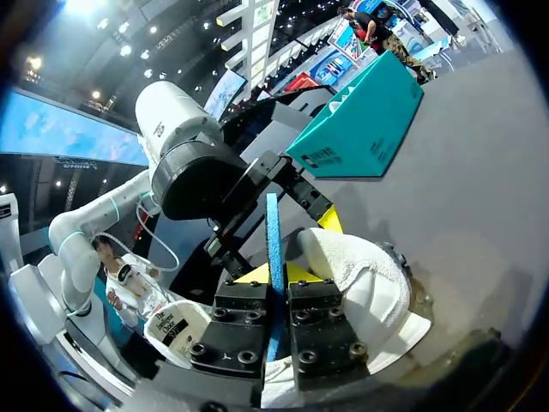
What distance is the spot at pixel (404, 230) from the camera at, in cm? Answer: 17.5 centimeters.
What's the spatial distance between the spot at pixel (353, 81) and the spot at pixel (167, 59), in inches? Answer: 256.0 inches.
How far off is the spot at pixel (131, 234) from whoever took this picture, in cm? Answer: 394.7 centimeters.
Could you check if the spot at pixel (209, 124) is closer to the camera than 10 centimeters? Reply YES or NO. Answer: NO.
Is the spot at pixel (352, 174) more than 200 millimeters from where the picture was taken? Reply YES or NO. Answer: YES.
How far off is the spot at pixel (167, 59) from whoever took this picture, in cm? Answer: 375.2 centimeters.
